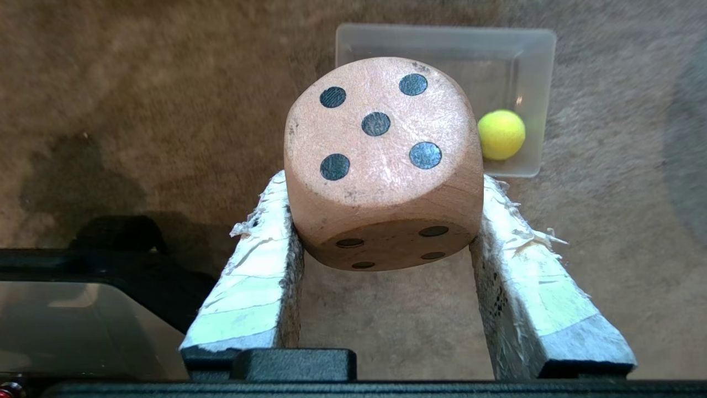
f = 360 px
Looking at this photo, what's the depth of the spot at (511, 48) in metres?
The camera's distance to the spot at (511, 48) comes out to 0.478 metres.
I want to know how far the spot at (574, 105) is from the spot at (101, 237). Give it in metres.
The actual distance between the spot at (574, 105) and the spot at (101, 237) is close to 0.671 metres.
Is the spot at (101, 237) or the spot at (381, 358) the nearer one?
Of the spot at (101, 237) and the spot at (381, 358), the camera is closer to the spot at (101, 237).
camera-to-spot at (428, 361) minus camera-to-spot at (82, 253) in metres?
The spot at (428, 361) sits deeper in the scene than the spot at (82, 253), by 0.241 metres.
